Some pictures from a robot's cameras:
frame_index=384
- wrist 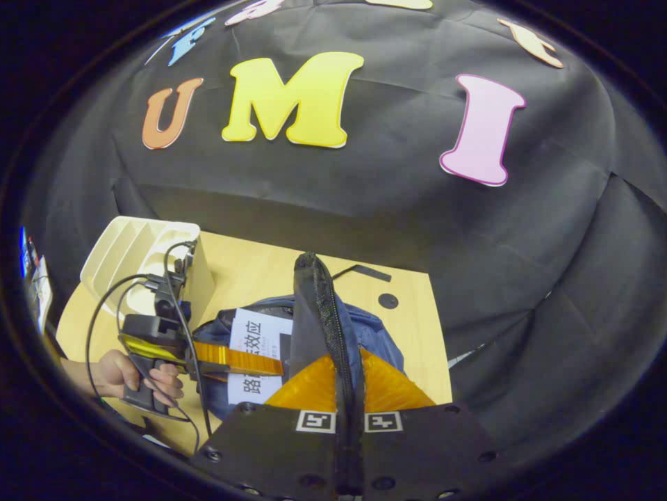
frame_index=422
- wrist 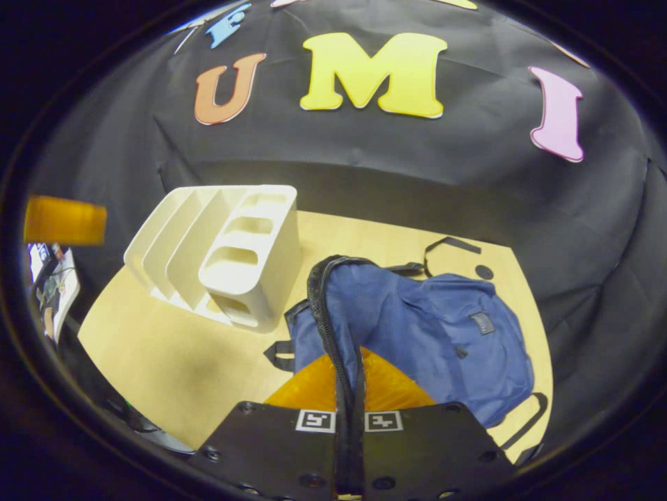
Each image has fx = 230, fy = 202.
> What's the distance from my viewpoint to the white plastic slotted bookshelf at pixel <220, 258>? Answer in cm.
34.1 cm
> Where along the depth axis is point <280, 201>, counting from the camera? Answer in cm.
43.9 cm
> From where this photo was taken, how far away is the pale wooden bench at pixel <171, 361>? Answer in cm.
32.4 cm
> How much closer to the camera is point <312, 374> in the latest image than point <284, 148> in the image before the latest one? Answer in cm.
42.7 cm
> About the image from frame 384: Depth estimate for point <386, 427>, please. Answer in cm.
5.4 cm
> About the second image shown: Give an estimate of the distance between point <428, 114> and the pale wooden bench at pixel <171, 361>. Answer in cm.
83.5 cm
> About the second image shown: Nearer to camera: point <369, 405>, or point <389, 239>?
point <369, 405>
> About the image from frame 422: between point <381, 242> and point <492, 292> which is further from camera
point <381, 242>
